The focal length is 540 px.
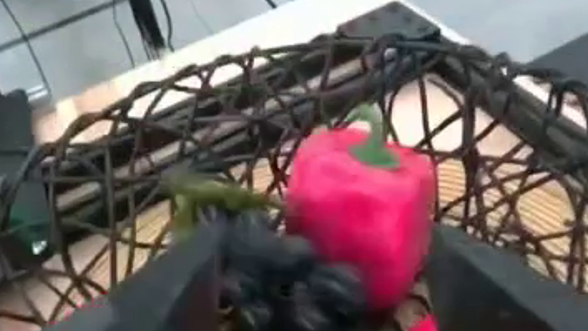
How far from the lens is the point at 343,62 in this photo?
1.441 feet

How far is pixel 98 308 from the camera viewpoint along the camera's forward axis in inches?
2.72

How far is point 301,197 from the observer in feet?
0.816

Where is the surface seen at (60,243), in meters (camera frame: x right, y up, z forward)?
(-0.149, -0.050, 0.338)

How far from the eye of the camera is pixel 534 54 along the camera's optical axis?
1.746 meters

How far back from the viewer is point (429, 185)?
0.804ft

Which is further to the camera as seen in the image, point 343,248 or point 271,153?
point 271,153

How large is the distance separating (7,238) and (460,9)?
1.958 meters

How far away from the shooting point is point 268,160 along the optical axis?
12.60 inches

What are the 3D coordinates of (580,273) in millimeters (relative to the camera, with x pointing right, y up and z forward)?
(123, -46, 237)

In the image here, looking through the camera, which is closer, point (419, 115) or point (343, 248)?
point (343, 248)

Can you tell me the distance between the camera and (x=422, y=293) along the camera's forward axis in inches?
11.12

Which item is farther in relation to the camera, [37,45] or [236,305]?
[37,45]

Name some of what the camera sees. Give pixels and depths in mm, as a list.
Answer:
- pepper (359, 212): 233 mm
- grapes (293, 305): 235 mm

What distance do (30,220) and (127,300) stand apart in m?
0.317

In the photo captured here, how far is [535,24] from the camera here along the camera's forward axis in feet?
6.115

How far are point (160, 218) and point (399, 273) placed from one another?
0.189 m

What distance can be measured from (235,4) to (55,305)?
2.160 meters
